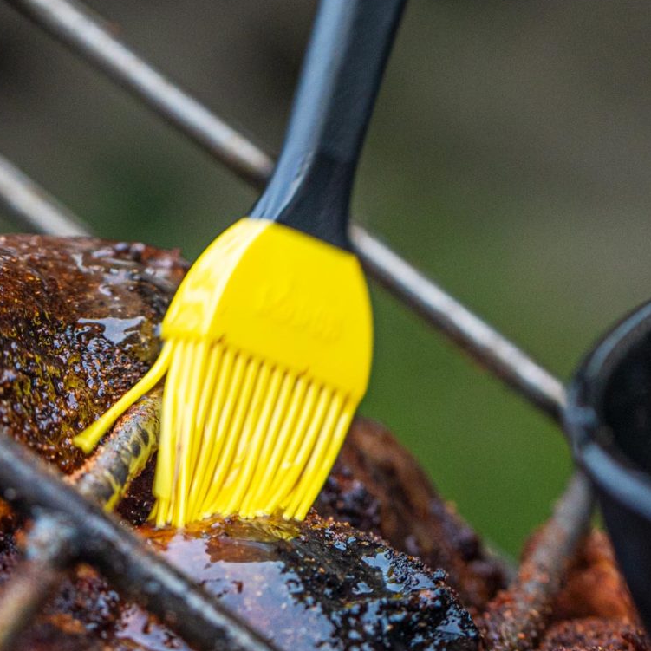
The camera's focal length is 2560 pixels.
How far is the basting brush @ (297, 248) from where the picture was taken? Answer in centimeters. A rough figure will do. The basting brush @ (297, 248) sits about 46 cm away.
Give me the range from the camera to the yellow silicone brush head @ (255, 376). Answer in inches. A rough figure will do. Looks like 18 in.
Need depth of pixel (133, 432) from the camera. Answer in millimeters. Somewhere near 447 mm.
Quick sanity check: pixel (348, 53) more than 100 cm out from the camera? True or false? False
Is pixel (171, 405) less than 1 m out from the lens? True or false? True
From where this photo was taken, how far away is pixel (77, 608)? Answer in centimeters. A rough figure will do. Roughly 41 cm from the viewpoint.
